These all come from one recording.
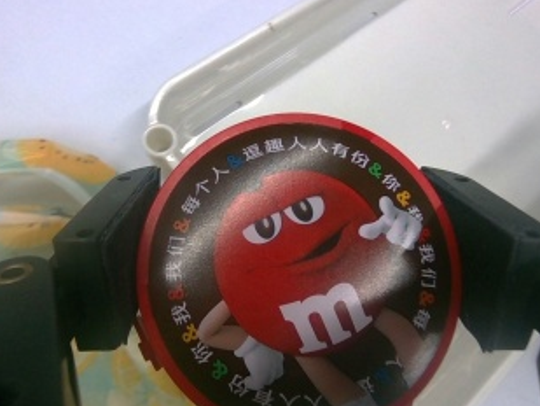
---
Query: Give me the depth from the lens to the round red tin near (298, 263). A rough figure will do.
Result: About 0.08 meters
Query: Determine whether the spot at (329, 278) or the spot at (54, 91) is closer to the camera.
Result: The spot at (329, 278)
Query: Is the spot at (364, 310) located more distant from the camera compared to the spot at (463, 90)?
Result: No
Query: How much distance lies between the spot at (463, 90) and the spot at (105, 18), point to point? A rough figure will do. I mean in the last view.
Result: About 0.23 meters
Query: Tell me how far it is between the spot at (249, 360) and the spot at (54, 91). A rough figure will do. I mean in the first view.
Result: About 0.20 meters
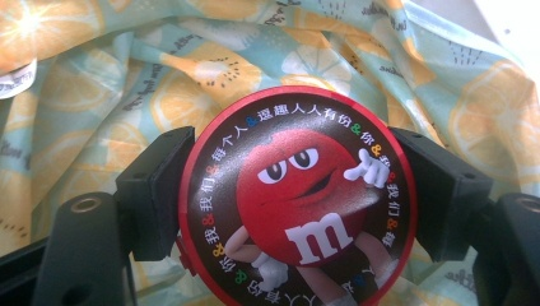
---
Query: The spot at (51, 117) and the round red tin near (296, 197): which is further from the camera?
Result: The spot at (51, 117)
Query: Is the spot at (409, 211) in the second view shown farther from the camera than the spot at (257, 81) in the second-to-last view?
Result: No
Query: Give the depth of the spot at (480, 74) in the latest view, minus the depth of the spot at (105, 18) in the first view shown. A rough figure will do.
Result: -0.11 meters
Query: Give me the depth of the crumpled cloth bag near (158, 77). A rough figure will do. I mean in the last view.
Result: About 0.15 meters
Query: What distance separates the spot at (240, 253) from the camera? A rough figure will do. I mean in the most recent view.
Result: About 0.08 meters
